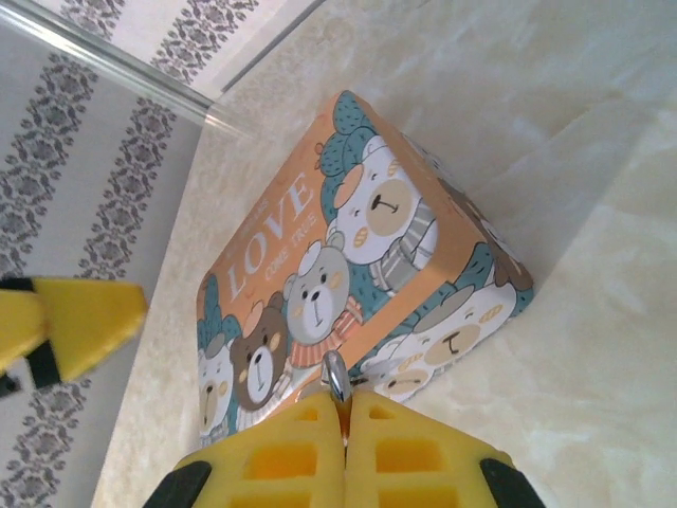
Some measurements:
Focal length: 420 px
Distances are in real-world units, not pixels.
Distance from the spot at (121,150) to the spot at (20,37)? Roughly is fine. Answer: 20 cm
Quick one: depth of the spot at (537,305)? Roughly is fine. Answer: 18 cm
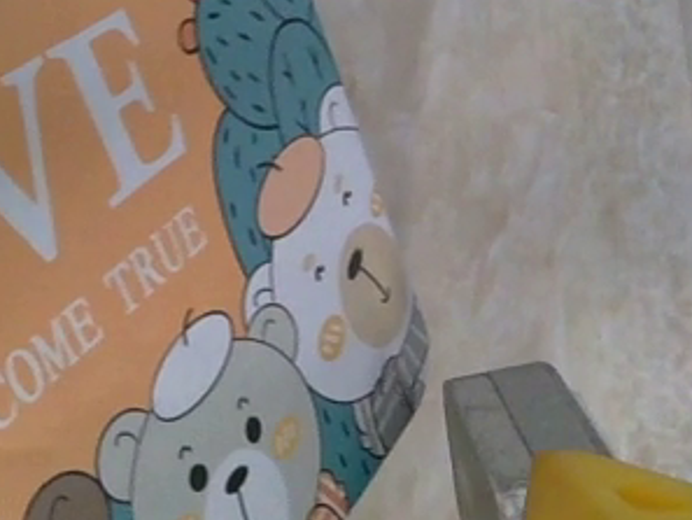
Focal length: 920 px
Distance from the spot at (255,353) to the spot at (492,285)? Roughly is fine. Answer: 24 cm
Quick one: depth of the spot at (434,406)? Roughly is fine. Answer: 35 cm
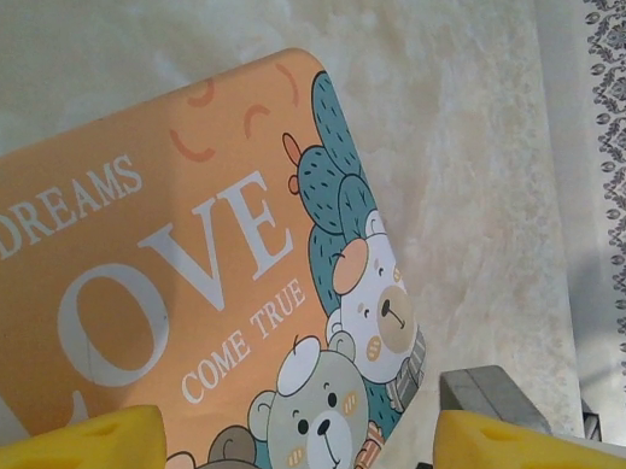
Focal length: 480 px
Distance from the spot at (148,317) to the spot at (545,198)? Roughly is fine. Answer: 54 cm
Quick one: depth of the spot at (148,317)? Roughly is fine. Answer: 10 cm
